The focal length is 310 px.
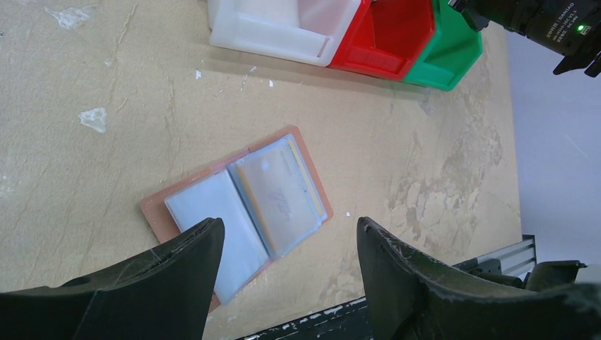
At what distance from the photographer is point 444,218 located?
18.37 inches

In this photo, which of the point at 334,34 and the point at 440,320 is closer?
the point at 440,320

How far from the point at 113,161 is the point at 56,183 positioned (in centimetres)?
3.5

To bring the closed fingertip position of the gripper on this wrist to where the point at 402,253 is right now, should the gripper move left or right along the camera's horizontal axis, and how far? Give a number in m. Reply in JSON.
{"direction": "right", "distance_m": 0.039}

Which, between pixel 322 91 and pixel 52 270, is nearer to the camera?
pixel 52 270

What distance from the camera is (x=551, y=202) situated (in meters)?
0.628

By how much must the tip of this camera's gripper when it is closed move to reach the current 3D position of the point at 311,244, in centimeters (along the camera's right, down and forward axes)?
(1.4, 4.8, 16.3)

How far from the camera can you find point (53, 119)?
194mm

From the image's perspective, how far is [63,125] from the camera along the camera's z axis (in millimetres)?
197

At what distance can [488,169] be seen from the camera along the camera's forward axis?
573 millimetres

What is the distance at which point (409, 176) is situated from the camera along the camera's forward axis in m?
0.420

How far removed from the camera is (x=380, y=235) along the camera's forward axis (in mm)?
113

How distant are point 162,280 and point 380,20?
0.393 meters

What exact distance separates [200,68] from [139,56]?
0.046 m

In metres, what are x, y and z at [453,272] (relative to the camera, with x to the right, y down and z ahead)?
(0.040, 0.027, 0.081)

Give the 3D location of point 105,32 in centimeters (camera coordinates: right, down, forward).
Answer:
(-14.3, -10.1, 21.5)

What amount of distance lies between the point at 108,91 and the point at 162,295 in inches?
7.43

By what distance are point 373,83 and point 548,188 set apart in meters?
0.511

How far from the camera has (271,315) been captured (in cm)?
27.9

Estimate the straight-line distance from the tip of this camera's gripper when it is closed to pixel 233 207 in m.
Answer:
0.117

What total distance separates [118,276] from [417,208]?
407 mm

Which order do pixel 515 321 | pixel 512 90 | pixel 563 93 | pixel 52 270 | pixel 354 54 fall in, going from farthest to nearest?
pixel 512 90 > pixel 563 93 > pixel 354 54 > pixel 52 270 > pixel 515 321

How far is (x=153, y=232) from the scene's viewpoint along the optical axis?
0.737 feet

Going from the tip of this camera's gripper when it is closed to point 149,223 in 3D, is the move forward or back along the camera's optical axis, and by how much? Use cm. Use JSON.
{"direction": "forward", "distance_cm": 7.0}

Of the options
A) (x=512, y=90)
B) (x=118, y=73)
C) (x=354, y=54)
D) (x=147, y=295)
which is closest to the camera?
(x=147, y=295)

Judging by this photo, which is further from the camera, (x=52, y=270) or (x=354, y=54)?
(x=354, y=54)

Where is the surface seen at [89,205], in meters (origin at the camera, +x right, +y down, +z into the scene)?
(-0.145, 0.022, 0.203)
